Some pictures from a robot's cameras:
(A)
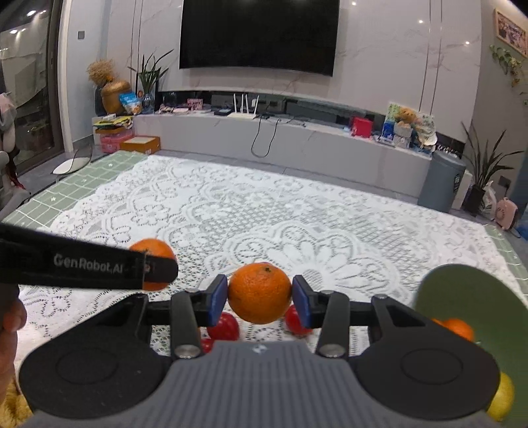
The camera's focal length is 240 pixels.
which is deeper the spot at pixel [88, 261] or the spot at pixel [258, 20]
The spot at pixel [258, 20], I'd say.
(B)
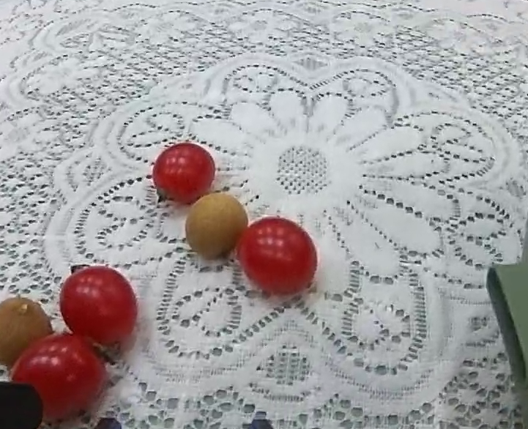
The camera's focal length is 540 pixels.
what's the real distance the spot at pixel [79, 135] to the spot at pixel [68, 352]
Somewhere around 17.1 cm.
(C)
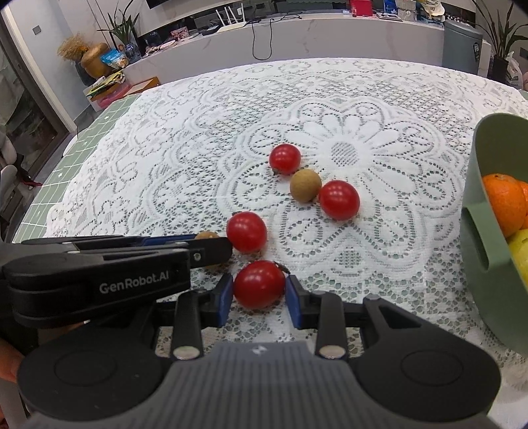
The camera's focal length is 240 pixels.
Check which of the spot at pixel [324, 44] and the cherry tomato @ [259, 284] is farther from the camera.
That's the spot at pixel [324, 44].
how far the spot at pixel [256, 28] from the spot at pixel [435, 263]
About 164.9 cm apart.
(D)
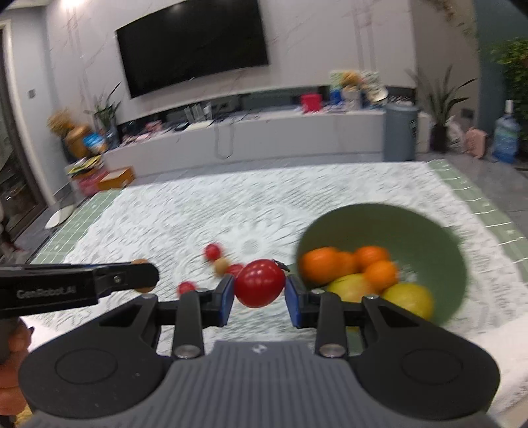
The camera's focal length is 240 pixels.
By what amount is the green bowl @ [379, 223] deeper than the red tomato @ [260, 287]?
Approximately 17.5 cm.
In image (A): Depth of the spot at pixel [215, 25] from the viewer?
Roughly 143.3 cm.
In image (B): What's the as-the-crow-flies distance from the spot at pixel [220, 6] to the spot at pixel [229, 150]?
Roughly 20.1 cm.
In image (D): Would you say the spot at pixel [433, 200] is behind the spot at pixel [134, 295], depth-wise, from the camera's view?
Yes.
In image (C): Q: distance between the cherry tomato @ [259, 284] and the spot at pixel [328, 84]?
They're about 32.4 cm apart.
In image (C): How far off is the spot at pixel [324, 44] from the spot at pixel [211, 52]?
I get 76.1 cm.
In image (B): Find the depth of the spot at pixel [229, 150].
Looks like 29.3 cm.
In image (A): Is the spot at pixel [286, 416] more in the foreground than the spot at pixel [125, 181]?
Yes.
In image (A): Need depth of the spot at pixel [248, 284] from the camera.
Looks like 13.1 cm.
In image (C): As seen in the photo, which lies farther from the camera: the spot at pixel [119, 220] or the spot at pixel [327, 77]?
Looks like the spot at pixel [327, 77].
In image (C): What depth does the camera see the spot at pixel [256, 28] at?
Approximately 125.4 cm.
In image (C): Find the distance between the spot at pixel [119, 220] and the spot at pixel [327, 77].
approx 36.2 cm
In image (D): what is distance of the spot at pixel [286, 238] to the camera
Close to 40.2 cm.
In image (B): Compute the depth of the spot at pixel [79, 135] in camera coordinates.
That's 31.3 cm.
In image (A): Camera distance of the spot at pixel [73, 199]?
Looks like 40.5 cm.
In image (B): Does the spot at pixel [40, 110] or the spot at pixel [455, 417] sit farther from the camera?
The spot at pixel [40, 110] is further.
